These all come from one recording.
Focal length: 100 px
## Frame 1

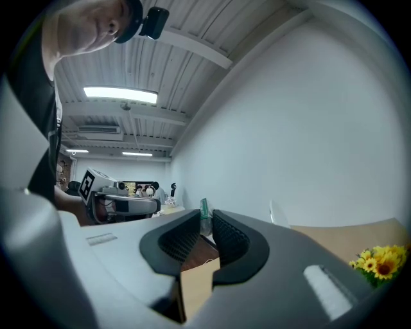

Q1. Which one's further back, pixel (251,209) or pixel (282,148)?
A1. Pixel (251,209).

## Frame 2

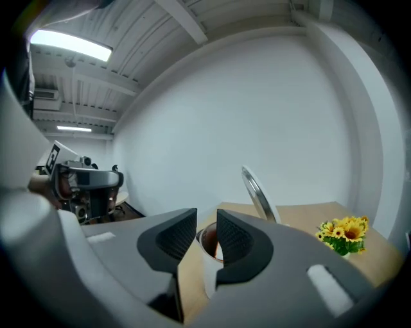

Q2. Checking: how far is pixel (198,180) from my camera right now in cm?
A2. Approximately 95.5 cm.

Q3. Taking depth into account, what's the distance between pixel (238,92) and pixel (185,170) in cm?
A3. Approximately 90.9 cm.

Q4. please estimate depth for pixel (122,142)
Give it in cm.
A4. Approximately 193.3 cm.

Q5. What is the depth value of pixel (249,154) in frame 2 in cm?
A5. Approximately 71.2 cm.

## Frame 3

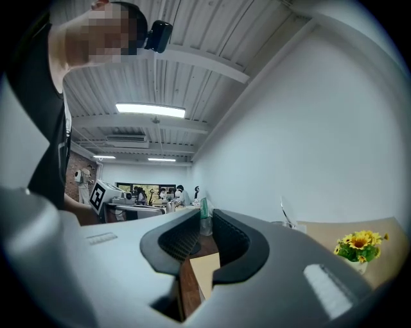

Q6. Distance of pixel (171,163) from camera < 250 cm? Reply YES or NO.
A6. NO.

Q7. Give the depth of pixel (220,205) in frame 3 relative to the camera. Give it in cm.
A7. Approximately 202.0 cm.

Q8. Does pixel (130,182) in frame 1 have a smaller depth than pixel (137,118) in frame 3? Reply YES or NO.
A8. NO.

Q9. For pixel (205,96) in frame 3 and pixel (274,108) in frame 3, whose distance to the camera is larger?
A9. Pixel (205,96) in frame 3.

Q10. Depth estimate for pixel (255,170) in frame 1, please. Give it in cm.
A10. Approximately 86.3 cm.

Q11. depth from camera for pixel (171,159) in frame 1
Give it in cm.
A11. Approximately 362.8 cm.

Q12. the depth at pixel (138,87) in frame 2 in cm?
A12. Approximately 136.9 cm.

